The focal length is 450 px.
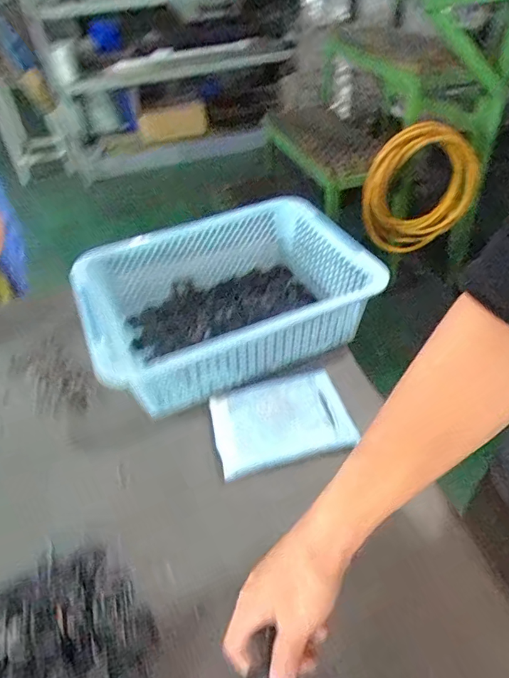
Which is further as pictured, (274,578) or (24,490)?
(24,490)

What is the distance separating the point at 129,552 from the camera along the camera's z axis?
46.7cm

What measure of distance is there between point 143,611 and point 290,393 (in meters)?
0.287

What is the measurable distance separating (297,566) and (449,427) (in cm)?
13.2

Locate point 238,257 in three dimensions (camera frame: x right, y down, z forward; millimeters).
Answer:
(-28, -143, 790)

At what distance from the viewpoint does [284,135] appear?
254.8cm

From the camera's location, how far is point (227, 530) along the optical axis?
0.496 meters

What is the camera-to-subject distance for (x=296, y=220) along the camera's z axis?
0.776 m

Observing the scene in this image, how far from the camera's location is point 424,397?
29.7 cm

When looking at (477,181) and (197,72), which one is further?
(197,72)

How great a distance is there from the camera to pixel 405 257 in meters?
1.639

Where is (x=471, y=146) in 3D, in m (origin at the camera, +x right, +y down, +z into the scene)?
(0.694, -0.618, 1.432)

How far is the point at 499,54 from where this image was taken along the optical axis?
1.366 meters

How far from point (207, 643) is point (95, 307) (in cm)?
47.5

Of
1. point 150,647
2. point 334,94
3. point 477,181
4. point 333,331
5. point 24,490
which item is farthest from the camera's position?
point 334,94

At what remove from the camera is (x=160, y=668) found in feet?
1.272

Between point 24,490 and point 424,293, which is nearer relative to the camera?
point 24,490

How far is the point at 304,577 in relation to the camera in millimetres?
278

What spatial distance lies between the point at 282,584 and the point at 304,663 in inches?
2.65

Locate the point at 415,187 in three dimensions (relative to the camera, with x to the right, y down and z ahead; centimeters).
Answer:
(52.9, -49.8, 147.0)

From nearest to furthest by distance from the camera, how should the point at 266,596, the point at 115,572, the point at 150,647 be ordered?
the point at 266,596
the point at 150,647
the point at 115,572

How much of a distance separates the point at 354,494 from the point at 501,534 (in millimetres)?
263

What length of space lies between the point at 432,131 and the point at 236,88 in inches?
63.21
